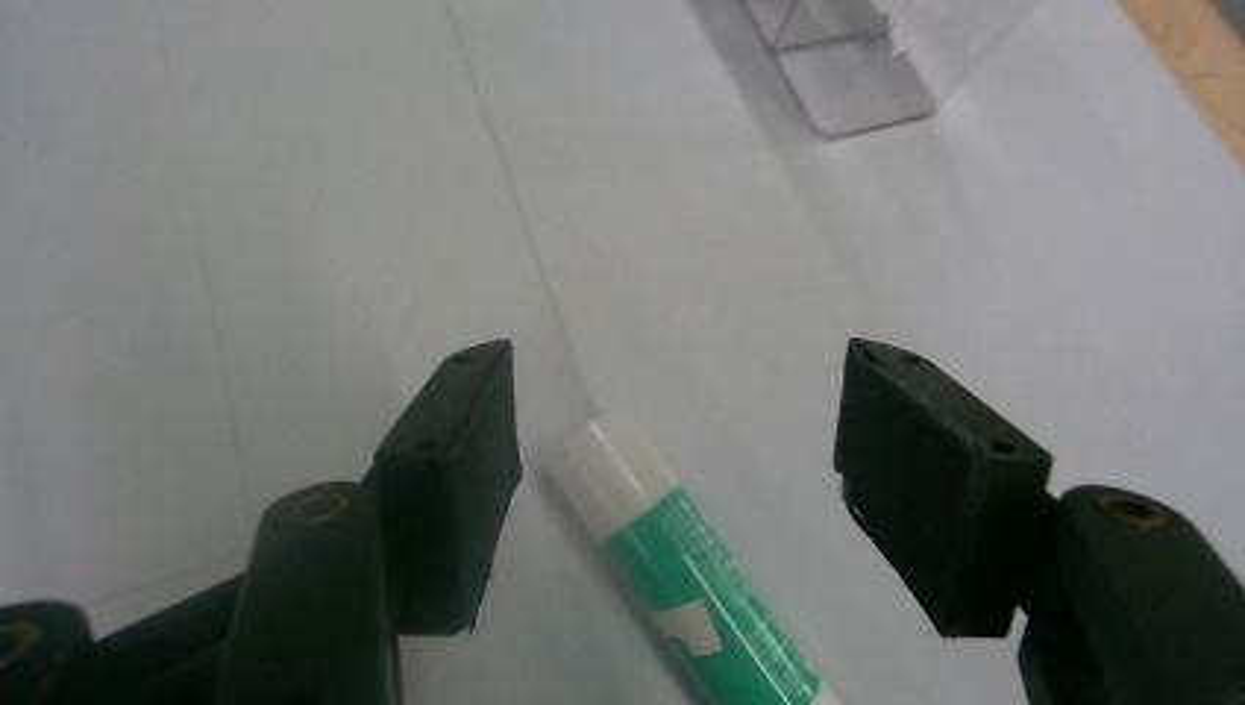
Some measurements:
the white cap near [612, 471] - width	1.0 in
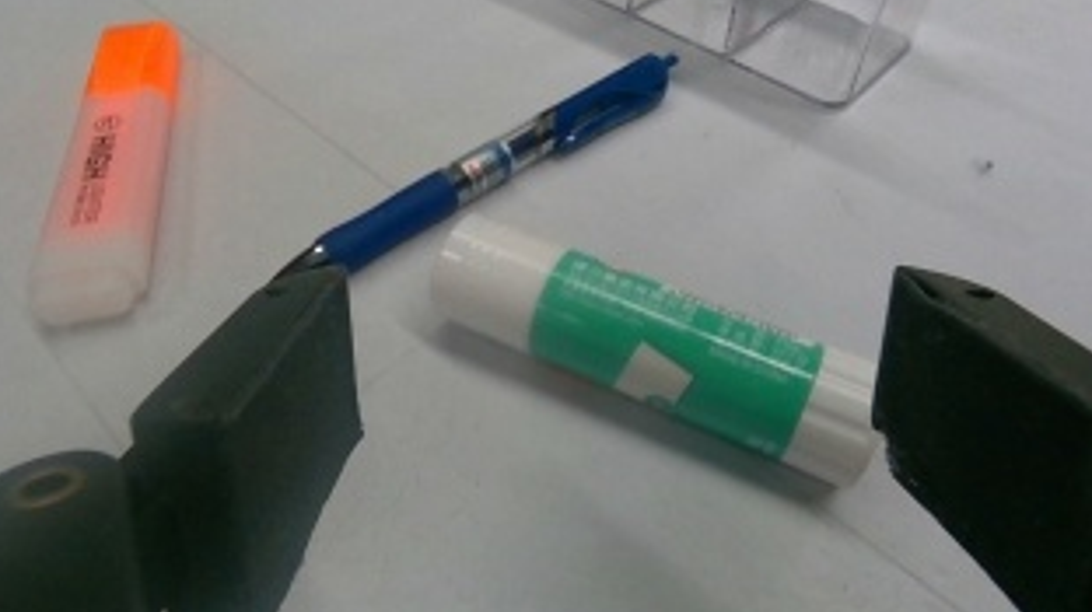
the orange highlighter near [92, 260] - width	1.0 in
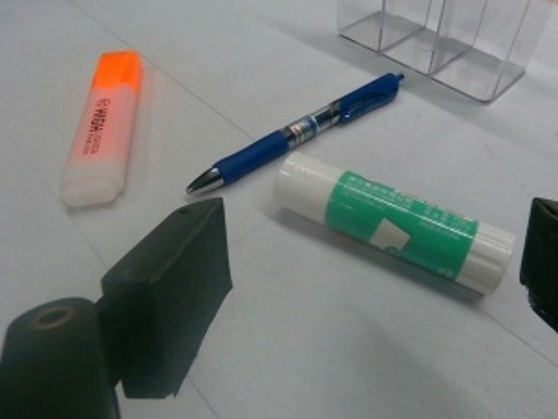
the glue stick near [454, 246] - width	0.9 in
